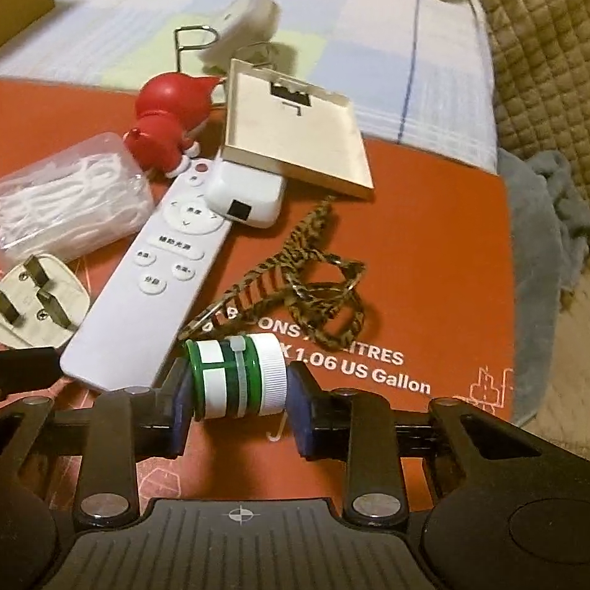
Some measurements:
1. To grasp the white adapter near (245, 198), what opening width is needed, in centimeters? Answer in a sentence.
It measures about 3.8 cm.
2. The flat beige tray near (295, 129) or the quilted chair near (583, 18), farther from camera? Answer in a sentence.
That would be the quilted chair.
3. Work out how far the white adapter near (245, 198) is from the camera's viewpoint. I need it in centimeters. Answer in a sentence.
I'd say 22.6 cm.
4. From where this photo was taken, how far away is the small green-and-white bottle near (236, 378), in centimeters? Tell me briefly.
Maybe 13.7 cm.
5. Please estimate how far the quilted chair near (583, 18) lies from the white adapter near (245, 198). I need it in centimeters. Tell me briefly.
About 58.5 cm, straight-line.
